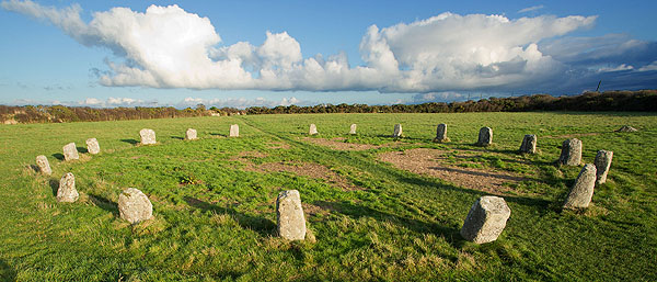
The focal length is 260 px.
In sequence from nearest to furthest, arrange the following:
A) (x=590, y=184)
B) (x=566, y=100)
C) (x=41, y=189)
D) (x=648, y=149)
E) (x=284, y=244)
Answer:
(x=284, y=244)
(x=590, y=184)
(x=41, y=189)
(x=648, y=149)
(x=566, y=100)

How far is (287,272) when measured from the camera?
5277 mm

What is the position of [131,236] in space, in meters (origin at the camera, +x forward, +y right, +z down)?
(6.56, -4.96, 2.40)

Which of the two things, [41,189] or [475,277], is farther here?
[41,189]

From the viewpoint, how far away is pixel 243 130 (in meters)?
33.9

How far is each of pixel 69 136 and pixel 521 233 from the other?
121 feet

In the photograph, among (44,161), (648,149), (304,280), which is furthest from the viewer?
(648,149)

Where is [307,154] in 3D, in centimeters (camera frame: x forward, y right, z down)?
(1716, -141, 87)

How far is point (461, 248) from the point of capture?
6.09 m

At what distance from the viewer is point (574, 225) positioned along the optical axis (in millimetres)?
7215

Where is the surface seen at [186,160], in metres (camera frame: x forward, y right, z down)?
(15.42, -8.40, 1.17)

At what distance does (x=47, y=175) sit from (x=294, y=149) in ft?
41.3

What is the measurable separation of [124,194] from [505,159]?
55.2ft

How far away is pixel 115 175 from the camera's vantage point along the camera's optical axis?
12.3 metres

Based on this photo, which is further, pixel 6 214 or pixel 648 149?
pixel 648 149

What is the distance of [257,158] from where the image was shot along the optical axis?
52.5ft

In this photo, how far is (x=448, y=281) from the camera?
5070 mm

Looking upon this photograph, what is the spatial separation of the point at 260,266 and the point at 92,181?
34.6 feet

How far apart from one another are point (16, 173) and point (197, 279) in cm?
1473

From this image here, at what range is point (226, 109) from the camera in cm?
7912

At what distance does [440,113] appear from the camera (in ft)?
223

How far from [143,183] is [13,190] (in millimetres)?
4543

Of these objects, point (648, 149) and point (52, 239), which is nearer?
point (52, 239)
